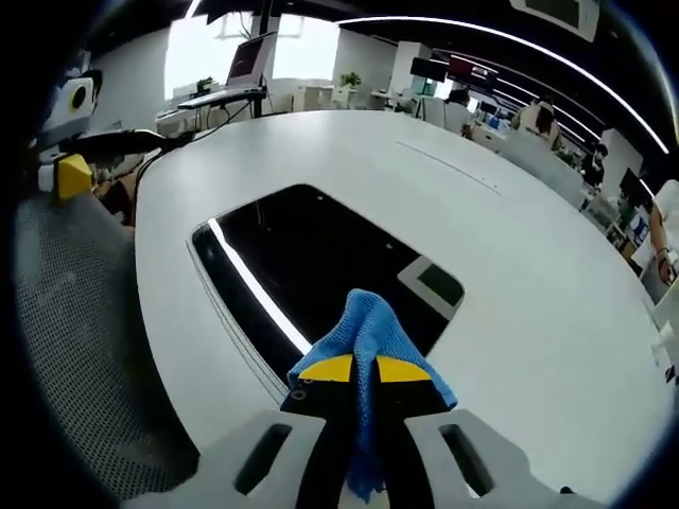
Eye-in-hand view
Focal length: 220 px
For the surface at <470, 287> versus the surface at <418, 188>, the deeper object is the surface at <418, 188>.
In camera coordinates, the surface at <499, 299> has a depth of eighteen centimetres.
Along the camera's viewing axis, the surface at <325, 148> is forty centimetres out.
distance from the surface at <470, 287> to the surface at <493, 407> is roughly eleven centimetres
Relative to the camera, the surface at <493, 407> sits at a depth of eleven centimetres.
